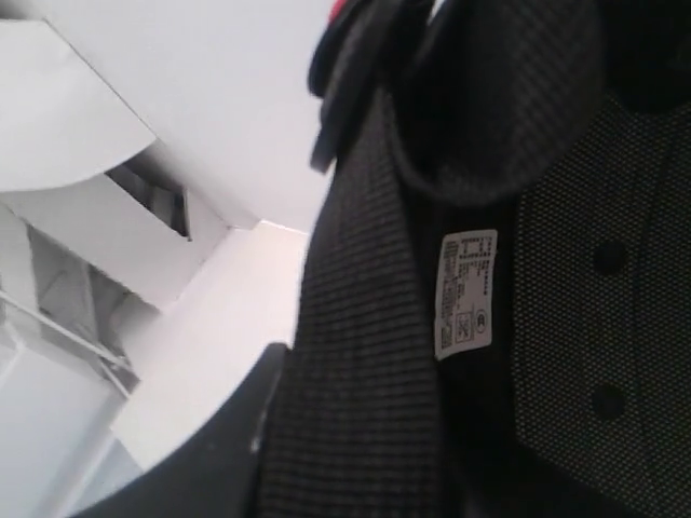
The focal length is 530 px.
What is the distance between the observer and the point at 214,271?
2.672 meters

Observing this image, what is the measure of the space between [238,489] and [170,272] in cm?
285.9

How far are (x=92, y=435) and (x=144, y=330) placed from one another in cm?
73.2

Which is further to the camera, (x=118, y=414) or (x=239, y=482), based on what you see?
(x=118, y=414)

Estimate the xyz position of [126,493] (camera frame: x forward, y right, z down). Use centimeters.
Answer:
(6.5, -2.6, 3.1)

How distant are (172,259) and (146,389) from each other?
2.517ft

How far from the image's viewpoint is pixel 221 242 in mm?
2896

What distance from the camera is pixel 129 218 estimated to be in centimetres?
265.5

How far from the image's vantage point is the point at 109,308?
3274mm

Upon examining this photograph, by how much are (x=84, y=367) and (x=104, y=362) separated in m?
0.376

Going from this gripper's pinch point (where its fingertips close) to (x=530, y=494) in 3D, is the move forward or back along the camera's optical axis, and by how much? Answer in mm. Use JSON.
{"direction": "back", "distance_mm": 57}

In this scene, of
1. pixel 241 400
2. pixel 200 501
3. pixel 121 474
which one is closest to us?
pixel 200 501

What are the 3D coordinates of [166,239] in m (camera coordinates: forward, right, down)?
(2.761, -0.919, 0.007)

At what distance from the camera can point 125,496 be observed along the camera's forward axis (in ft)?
0.210

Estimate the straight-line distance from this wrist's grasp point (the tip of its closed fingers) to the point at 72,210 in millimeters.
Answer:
2717

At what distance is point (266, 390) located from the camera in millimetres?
92

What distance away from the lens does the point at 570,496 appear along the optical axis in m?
0.063

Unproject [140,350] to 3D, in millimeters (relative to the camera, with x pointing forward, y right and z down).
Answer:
(2592, -985, 545)

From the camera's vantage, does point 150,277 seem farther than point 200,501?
Yes

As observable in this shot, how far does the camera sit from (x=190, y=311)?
8.223 ft

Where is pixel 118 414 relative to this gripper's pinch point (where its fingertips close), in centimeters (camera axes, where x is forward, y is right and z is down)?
(207.4, -92.4, 69.3)

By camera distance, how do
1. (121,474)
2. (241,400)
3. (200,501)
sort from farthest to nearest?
(121,474), (241,400), (200,501)

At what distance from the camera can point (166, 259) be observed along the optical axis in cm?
276.6

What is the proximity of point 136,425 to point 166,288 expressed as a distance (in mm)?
873

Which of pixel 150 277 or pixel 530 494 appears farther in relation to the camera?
pixel 150 277

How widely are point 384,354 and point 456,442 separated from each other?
1.7 centimetres
